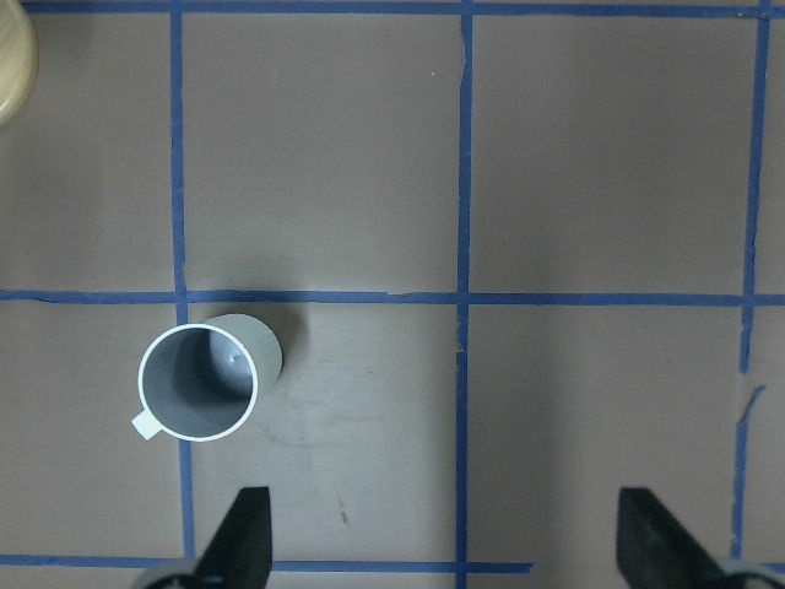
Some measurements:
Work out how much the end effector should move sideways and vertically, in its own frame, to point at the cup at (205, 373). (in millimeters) Left 180 mm / down 46 mm.
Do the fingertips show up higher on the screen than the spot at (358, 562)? Yes.
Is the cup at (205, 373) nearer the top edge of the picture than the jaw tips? Yes.
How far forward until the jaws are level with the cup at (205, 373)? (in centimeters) 32.8 cm.
